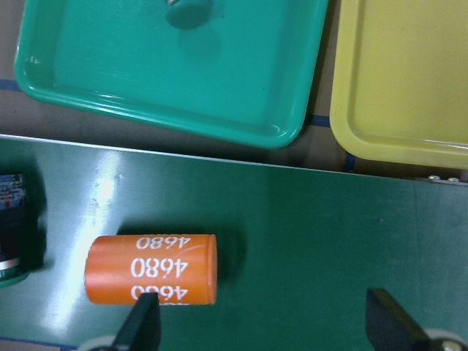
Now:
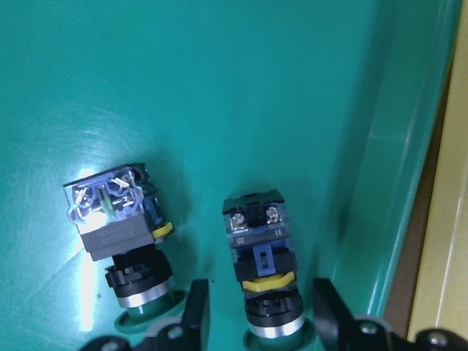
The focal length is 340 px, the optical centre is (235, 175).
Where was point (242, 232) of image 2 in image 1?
out of view
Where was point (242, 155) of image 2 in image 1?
out of view
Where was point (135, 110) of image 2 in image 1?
out of view
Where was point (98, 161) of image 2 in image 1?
out of view
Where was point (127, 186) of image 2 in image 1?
out of view
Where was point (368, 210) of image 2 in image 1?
out of view
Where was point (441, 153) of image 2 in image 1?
out of view
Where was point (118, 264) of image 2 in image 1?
out of view
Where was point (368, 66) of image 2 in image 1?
out of view
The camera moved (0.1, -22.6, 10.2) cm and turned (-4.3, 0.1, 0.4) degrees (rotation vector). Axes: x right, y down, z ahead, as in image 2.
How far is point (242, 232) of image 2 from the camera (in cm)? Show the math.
Match in image 1: out of view, so can't triangulate
Depth by eye ≈ 15.9 cm
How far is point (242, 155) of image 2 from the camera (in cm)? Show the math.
Match in image 1: out of view, so can't triangulate
Depth by eye ≈ 18.6 cm
